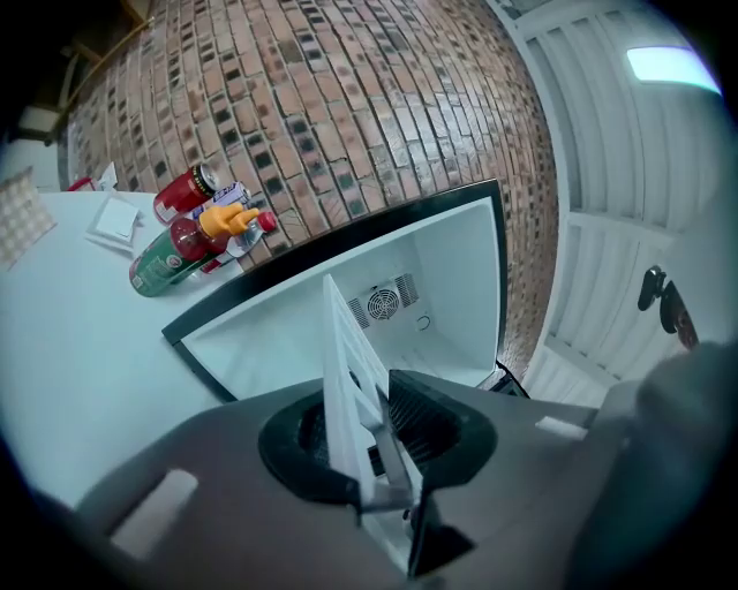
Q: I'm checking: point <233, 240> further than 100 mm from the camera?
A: Yes
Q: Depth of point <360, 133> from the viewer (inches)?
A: Looks like 15.1 in.
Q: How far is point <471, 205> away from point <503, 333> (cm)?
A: Straight line: 25.9 cm.
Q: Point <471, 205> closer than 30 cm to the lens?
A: Yes
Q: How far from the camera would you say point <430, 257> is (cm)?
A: It's 37.2 cm away.
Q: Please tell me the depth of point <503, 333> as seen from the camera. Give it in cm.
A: Somewhere near 28.9 cm.
